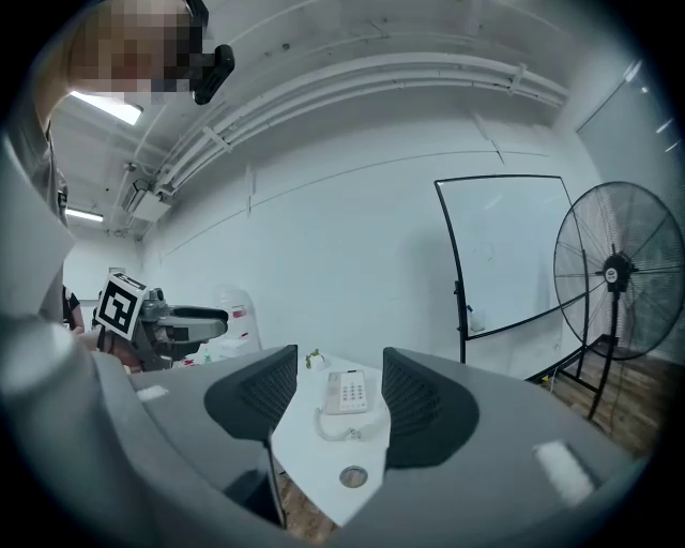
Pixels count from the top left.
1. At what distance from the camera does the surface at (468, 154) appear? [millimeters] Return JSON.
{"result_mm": 954}
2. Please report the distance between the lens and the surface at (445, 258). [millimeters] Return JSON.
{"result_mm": 993}
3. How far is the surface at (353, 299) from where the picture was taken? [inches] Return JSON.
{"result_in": 45.4}
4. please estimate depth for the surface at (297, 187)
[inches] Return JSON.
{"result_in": 53.0}
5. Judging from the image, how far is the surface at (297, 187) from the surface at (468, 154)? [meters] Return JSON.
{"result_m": 1.517}
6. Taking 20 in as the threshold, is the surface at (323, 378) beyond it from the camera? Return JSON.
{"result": true}
